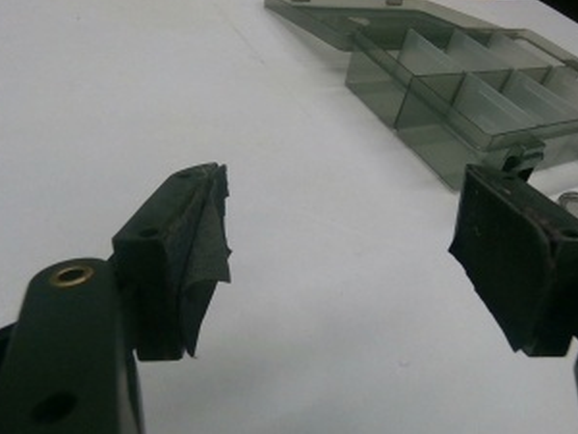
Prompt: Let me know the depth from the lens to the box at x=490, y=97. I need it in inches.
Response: 9.9 inches

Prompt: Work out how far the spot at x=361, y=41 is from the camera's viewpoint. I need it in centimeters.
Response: 27.9 centimeters

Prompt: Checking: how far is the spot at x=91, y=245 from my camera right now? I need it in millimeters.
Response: 173 millimeters

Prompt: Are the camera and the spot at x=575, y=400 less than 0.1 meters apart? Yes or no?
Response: No

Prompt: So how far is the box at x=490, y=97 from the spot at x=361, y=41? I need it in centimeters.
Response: 9.2 centimeters

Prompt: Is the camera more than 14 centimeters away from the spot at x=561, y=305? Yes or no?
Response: No

